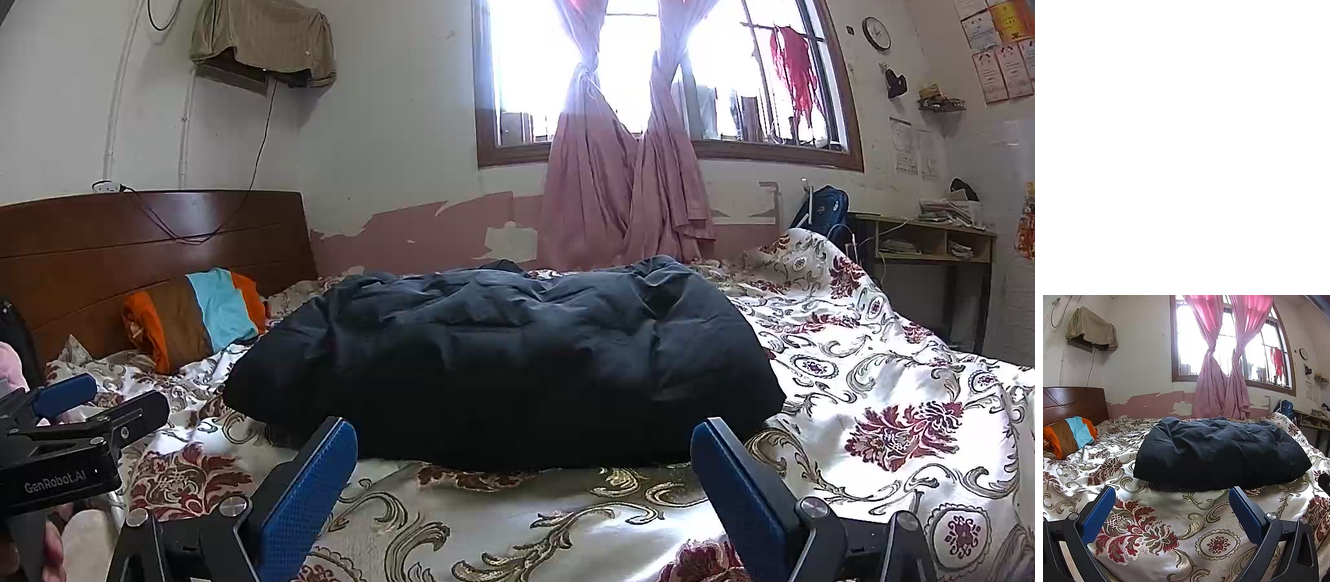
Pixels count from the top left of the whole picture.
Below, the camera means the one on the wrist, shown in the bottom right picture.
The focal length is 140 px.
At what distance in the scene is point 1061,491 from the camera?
0.816ft

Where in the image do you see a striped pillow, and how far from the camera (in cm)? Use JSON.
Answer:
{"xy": [1068, 436], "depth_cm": 65.8}

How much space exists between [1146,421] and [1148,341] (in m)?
1.05

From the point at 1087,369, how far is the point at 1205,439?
1.57 m

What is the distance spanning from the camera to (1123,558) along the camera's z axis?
0.452ft

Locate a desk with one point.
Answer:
(1315,423)

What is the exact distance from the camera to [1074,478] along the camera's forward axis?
38.8 centimetres

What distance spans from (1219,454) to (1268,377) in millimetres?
1806

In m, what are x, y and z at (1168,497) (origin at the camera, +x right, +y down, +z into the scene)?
(-0.040, 0.139, 0.300)

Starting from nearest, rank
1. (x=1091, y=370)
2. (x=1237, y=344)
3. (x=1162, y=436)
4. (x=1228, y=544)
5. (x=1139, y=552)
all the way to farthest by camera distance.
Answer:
1. (x=1139, y=552)
2. (x=1228, y=544)
3. (x=1162, y=436)
4. (x=1091, y=370)
5. (x=1237, y=344)

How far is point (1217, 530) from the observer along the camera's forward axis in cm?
21.0

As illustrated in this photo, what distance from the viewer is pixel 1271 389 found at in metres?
1.47

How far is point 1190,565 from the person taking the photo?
5.96 inches

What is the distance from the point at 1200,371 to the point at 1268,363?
103.3 centimetres

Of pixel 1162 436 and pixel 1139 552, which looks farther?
pixel 1162 436

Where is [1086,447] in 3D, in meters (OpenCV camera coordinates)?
(-0.659, 0.050, 0.734)

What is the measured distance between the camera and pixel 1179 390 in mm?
1509

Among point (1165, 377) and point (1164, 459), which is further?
point (1165, 377)

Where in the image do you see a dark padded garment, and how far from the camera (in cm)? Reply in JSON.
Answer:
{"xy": [1218, 449], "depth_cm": 31.5}

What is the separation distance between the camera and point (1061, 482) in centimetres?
35.5
